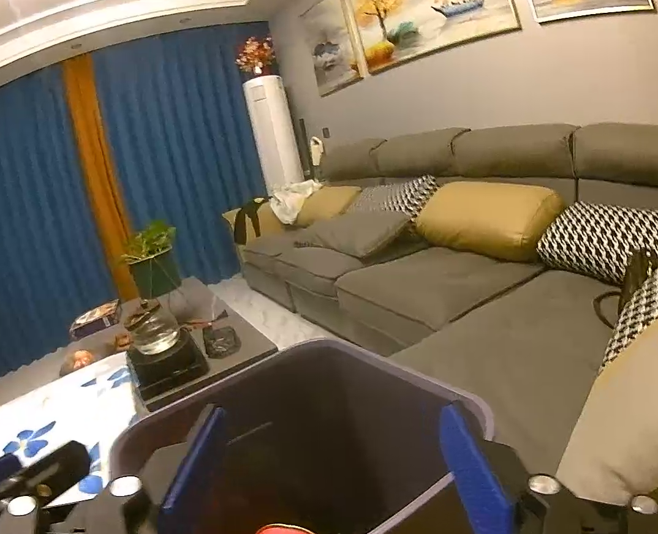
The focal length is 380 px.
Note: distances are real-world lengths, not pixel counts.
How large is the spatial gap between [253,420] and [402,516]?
8.92 inches

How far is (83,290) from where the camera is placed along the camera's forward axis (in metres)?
2.75

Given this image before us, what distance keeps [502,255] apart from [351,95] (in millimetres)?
1886

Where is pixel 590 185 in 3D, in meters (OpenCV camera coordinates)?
(1.031, -0.363, 1.230)

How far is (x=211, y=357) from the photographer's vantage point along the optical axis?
103.3 cm

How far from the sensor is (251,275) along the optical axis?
2.70m

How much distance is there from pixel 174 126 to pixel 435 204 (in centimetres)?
247.6

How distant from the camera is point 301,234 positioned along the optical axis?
223.6cm

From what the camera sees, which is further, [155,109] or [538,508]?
[155,109]

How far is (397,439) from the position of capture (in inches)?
11.18

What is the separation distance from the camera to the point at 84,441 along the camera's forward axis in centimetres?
34.4

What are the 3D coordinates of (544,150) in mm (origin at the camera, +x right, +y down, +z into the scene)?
(888, -515, 1350)

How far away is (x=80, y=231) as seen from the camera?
106.34 inches

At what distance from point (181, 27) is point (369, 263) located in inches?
115.62

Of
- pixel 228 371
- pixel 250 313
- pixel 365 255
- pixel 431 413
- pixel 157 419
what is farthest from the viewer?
pixel 250 313

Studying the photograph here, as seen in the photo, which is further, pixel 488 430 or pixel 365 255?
pixel 365 255

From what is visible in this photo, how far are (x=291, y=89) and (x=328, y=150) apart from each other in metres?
0.89

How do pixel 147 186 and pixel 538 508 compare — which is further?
pixel 147 186

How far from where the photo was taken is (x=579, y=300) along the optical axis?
2.957ft

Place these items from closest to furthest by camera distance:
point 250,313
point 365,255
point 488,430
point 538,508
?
point 538,508
point 488,430
point 365,255
point 250,313

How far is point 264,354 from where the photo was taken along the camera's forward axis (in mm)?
1004

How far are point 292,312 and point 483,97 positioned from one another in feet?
5.40

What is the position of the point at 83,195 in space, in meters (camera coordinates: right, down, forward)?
(-2.055, -0.670, 2.681)
